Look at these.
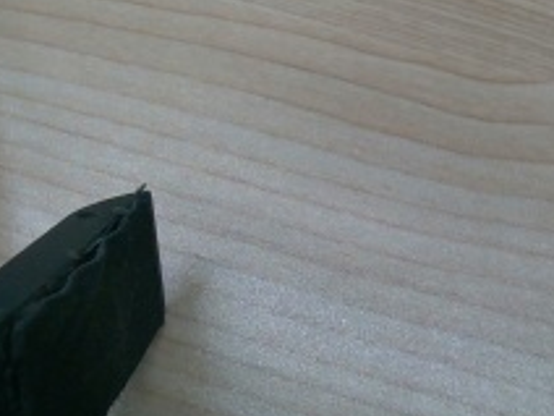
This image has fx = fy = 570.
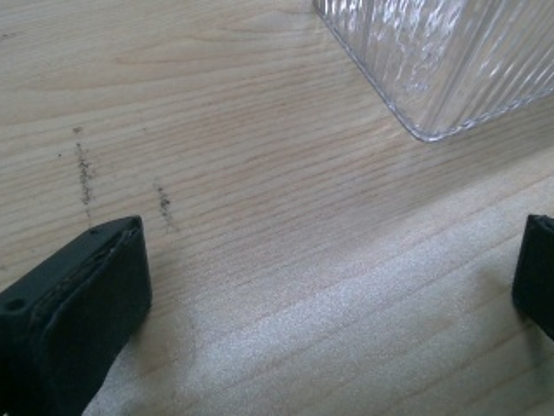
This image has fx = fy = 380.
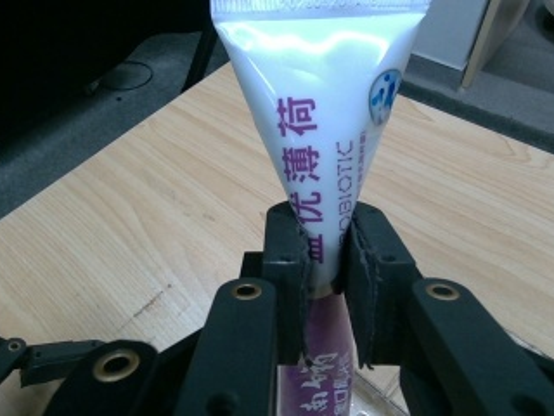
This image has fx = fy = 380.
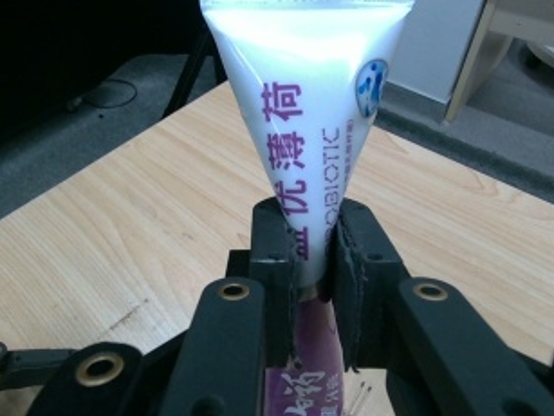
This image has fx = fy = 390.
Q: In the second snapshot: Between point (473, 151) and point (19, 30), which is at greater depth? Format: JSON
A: {"value": "point (19, 30)"}
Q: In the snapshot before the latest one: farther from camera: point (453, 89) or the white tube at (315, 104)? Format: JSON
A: {"value": "point (453, 89)"}
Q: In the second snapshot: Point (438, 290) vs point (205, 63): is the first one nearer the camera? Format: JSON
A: {"value": true}
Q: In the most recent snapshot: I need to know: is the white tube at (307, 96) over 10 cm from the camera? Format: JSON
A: {"value": false}
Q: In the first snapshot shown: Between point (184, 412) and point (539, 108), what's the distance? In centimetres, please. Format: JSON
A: {"value_cm": 9.2}
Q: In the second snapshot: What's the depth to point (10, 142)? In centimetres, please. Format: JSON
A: {"value_cm": 12.6}
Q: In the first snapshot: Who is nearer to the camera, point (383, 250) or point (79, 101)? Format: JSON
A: {"value": "point (383, 250)"}
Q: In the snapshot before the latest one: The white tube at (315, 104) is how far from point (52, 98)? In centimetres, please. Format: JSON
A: {"value_cm": 149.2}
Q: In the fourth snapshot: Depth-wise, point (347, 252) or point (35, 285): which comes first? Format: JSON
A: {"value": "point (347, 252)"}
